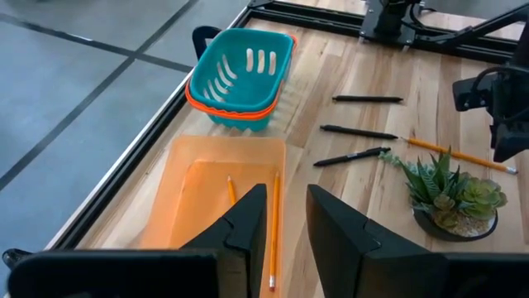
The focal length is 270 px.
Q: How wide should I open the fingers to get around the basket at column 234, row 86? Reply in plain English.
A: The estimated width of the basket at column 234, row 86 is 16.5 centimeters.
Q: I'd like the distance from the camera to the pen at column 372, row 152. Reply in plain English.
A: From the lens, the pen at column 372, row 152 is about 48.2 centimeters away.
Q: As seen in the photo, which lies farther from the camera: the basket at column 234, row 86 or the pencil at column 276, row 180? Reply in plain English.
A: From the camera's viewpoint, the farther of the basket at column 234, row 86 and the pencil at column 276, row 180 is the basket.
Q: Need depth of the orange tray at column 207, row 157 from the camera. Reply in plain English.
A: The orange tray at column 207, row 157 appears at a camera distance of 48.6 centimeters.
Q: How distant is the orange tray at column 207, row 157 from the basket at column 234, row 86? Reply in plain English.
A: The vector from the basket at column 234, row 86 to the orange tray at column 207, row 157 has a length of 19.9 centimeters.
